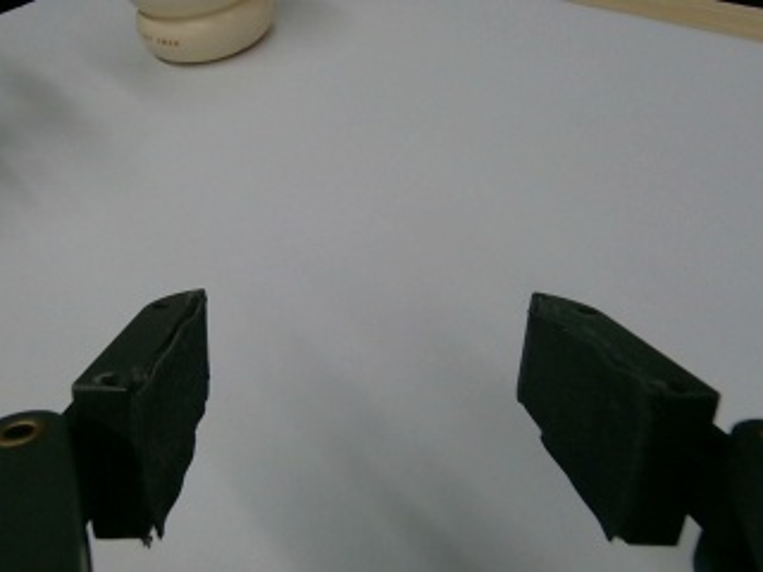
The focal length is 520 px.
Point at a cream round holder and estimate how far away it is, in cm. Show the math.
Location: (194, 29)
Edge pixels: (139, 32), (265, 32)
Apparent size = 265 - 139 = 126 px
True size ≈ 8.9 cm
Distance from the camera = focal length × true size / apparent size = 520 × 8.9 / 126 = 36.7 cm
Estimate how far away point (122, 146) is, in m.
0.321
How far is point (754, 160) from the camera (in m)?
0.237
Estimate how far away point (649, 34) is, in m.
0.318
